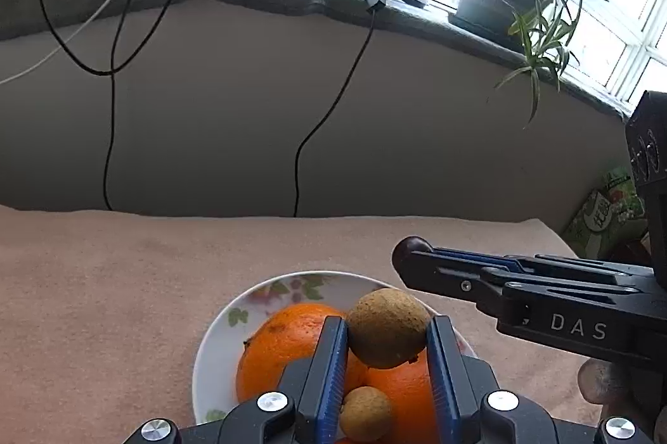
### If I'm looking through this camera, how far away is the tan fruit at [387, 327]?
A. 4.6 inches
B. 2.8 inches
A

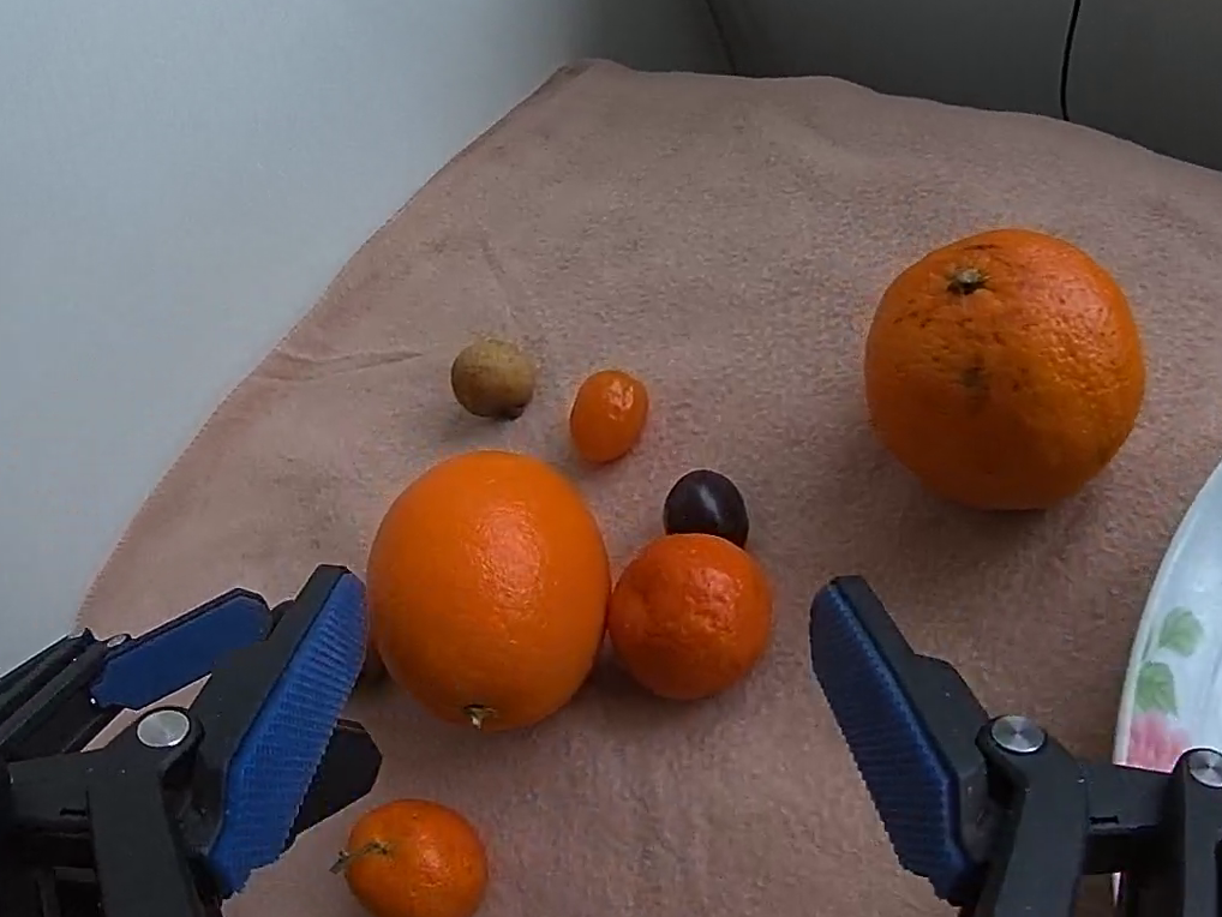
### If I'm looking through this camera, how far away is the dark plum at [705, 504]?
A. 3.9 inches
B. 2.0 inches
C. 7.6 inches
C

